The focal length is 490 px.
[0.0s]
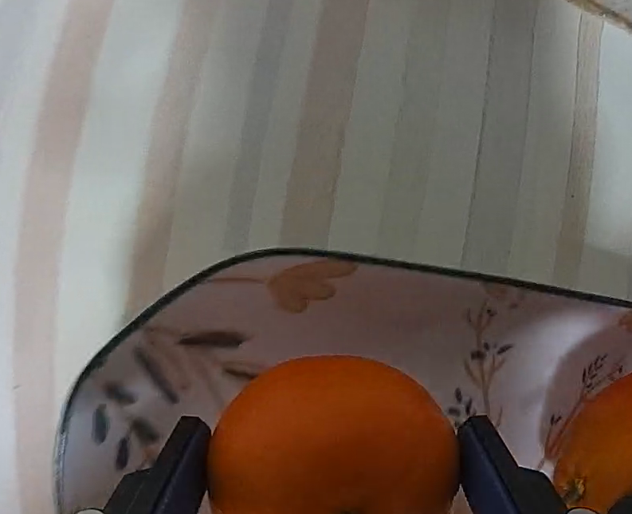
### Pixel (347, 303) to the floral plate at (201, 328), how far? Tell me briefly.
My estimate is 43 mm.

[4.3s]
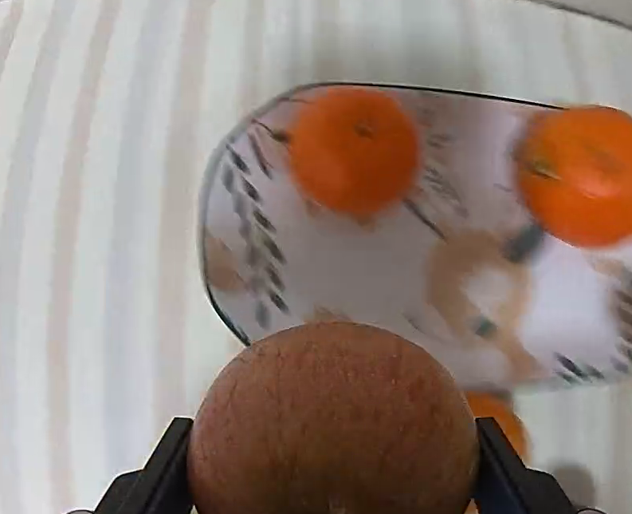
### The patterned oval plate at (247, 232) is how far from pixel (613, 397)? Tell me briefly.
Straight line: 238 mm.

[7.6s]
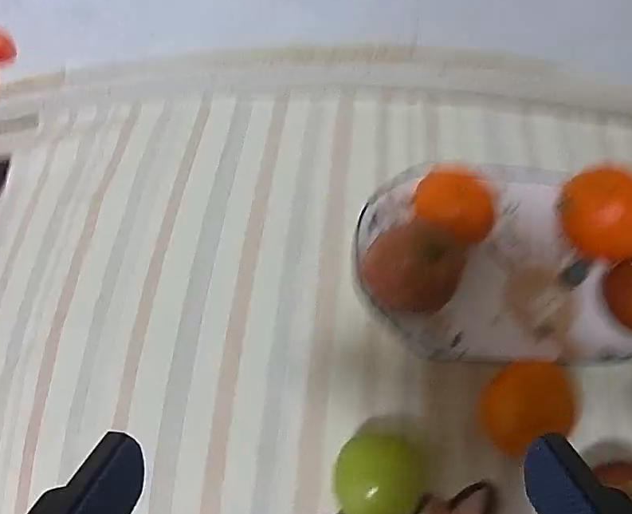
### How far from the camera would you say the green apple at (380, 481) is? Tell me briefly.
Estimated at 254 mm.

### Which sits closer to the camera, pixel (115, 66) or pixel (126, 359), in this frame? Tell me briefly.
Pretty sure it's pixel (126, 359).

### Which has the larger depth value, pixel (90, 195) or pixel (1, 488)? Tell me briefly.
Pixel (90, 195), I'd say.

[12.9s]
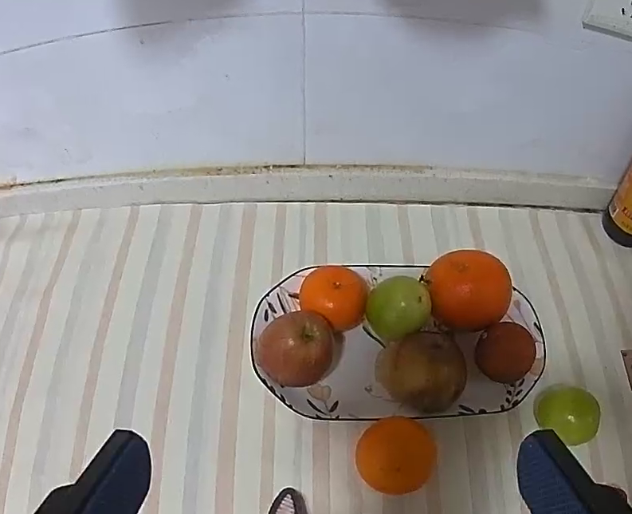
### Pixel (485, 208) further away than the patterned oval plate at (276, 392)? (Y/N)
Y

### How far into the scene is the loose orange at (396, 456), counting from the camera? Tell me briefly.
About 347 mm.

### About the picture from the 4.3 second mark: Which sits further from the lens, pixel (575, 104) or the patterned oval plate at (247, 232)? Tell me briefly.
Pixel (575, 104) is further.

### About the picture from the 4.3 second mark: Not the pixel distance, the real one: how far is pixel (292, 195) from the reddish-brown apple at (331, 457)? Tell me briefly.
The distance is about 191 mm.

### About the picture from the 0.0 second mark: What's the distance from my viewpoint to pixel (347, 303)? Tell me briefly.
Estimated at 143 mm.

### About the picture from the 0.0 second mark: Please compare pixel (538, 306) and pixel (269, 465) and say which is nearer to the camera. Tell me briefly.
That would be pixel (269, 465).

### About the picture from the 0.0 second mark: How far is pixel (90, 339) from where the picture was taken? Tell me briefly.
Close to 156 mm.

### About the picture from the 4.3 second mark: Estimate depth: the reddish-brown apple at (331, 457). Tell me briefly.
Around 74 mm.

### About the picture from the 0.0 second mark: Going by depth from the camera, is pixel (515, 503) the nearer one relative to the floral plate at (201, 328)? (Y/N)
Y

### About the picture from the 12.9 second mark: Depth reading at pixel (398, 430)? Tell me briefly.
358 mm from the camera.

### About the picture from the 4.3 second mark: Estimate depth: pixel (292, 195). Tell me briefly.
About 253 mm from the camera.

